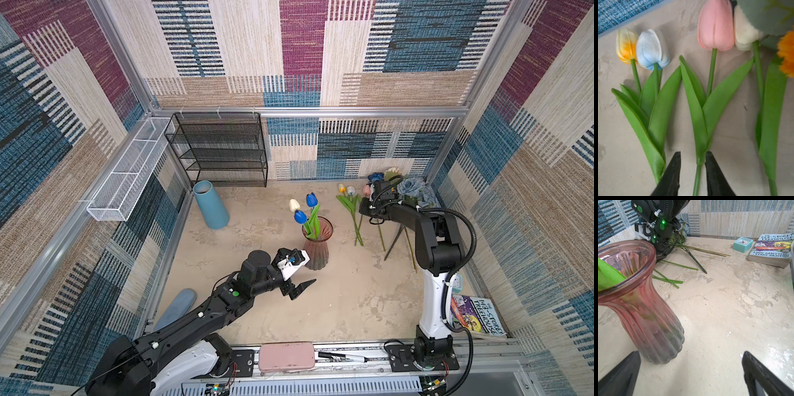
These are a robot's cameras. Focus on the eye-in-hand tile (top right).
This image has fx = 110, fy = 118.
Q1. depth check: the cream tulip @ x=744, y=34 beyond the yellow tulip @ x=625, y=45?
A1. no

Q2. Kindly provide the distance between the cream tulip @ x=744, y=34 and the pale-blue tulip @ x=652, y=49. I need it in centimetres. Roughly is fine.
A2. 9 centimetres

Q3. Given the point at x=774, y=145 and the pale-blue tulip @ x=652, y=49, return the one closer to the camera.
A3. The point at x=774, y=145 is closest.

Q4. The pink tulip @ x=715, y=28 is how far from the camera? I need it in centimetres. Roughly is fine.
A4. Around 10 centimetres.

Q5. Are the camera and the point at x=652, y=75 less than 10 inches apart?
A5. yes

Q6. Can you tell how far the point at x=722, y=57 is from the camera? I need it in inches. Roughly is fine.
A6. Depth: 5 inches.

